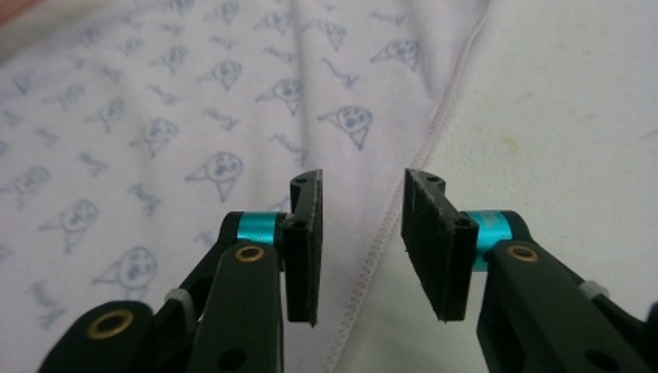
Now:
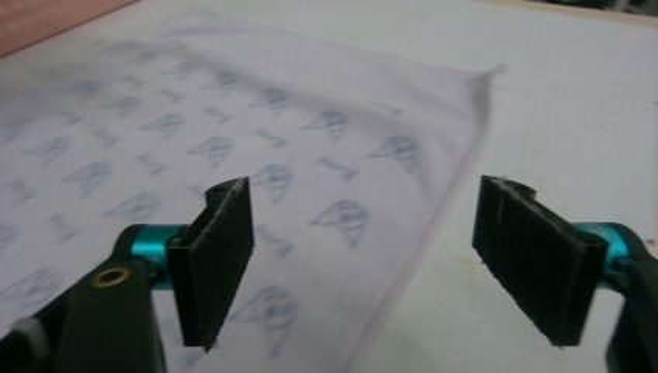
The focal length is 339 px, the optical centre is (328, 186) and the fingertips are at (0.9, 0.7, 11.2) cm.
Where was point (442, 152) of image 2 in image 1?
[443, 41]
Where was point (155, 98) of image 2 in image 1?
[158, 33]
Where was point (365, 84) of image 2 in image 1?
out of view
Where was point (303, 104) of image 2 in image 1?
[305, 18]
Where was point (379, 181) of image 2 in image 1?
[384, 82]
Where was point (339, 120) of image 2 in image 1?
[341, 29]
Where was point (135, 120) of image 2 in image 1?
[142, 55]
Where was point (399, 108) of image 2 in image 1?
[398, 13]
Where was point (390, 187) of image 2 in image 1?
[395, 86]
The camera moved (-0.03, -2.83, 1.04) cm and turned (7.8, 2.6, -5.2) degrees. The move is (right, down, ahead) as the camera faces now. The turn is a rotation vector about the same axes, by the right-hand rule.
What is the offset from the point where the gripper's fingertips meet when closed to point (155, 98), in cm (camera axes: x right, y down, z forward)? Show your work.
In image 1: (158, 33)
Lens distortion: small
With the camera's turn undone = (158, 33) rotated by (-7.8, -2.6, 5.2) degrees = (160, 68)
Shift in y = 68 - 98 = -30 px
Pixels from centre = 68 - 186 = -118 px
Depth = (focal length * move down - pixels from centre * move ahead) / shift = (339 * (-2.83) - (-118) * 1.04) / (-30) = (-959.37 - (-122.72)) / (-30) = -836.65 / (-30) = 27.9 cm
Right of the camera = (x - centre x) * depth / focal length = (155 - 328) * 27.9 / 339 = -14.2 cm
Down from the camera = (y - centre y) * depth / focal length = (98 - 186) * 27.9 / 339 = -7.2 cm
Offset = (right, down, depth) - fingertips = (-14.2, -7.2, 27.9) - (0.9, 0.7, 11.2) = (-15.1, -7.9, 16.7) cm
If I closed now, would that point be between the fingertips? no
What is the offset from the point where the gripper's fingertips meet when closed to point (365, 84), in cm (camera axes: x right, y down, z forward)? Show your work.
In image 1: out of view, so can't triangulate
Estimated depth ~ 26.8 cm
Right of the camera = (x - centre x) * depth / focal length = (365 - 328) * 26.8 / 339 = 2.9 cm
Down from the camera = (y - centre y) * depth / focal length = (84 - 186) * 26.8 / 339 = -8.1 cm
Offset = (right, down, depth) - fingertips = (2.9, -8.1, 26.8) - (0.9, 0.7, 11.2) = (2.0, -8.8, 15.6) cm
If I closed now, would that point be between the fingertips? no
